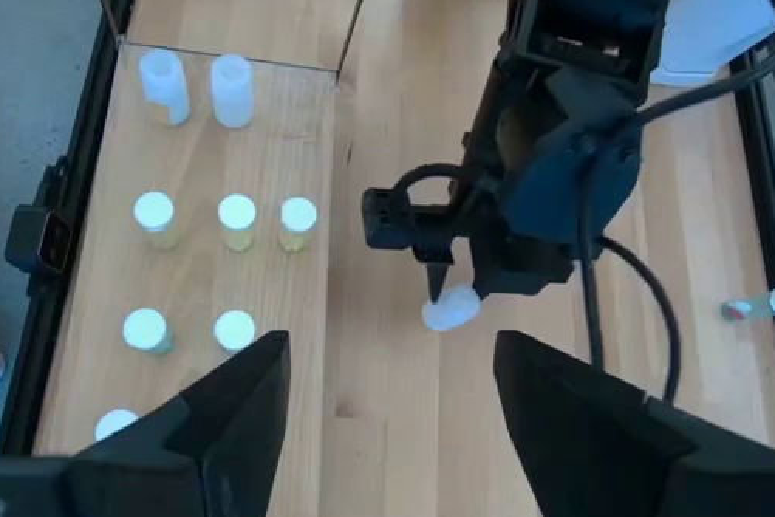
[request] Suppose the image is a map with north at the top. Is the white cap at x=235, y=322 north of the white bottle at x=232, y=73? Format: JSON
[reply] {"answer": "no"}
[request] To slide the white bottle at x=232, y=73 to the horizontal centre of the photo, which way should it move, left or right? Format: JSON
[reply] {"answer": "right"}
